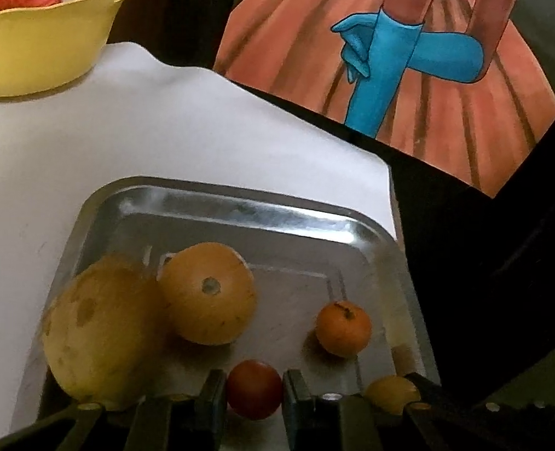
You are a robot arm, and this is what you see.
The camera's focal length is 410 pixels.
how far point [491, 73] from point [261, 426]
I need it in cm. 66.5 cm
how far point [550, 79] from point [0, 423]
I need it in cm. 82.6 cm
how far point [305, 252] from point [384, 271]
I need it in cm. 5.3 cm
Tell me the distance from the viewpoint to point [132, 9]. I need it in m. 0.439 m
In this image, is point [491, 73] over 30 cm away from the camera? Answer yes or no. yes
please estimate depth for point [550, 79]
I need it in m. 0.570 m
